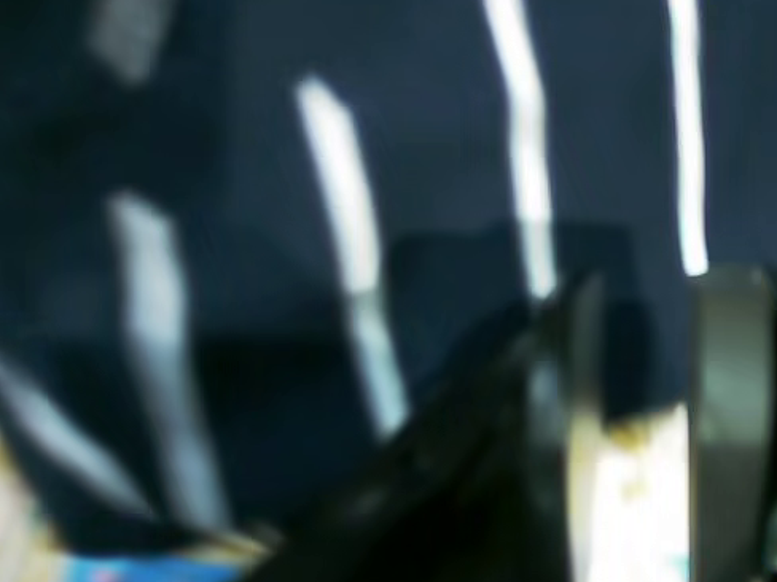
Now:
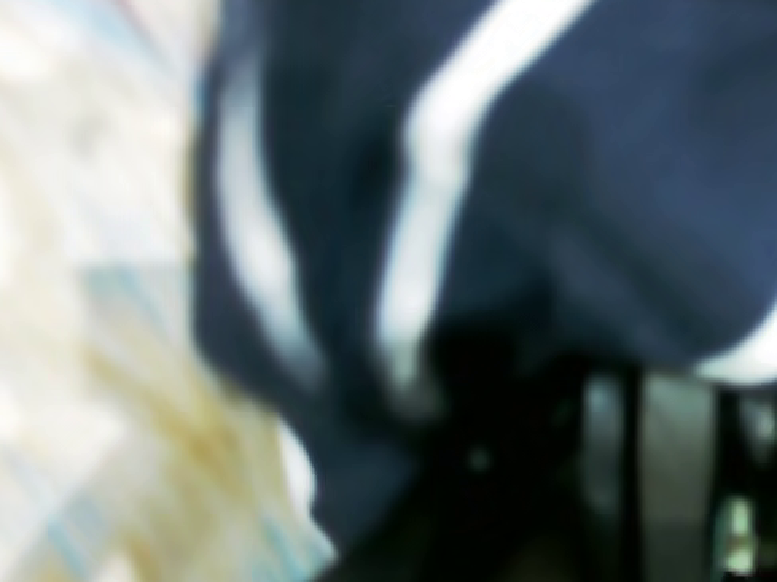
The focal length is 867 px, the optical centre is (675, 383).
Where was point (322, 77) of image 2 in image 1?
moved
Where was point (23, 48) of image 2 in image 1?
out of view
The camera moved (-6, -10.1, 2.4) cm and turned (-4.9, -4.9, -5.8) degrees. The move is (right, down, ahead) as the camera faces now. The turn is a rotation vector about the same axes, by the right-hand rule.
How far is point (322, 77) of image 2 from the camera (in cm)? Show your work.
Same point in image 1: it moved, so can't triangulate
Depth: about 9.1 cm
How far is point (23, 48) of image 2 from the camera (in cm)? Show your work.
Same point in image 1: out of view, so can't triangulate
Depth: about 8.7 cm
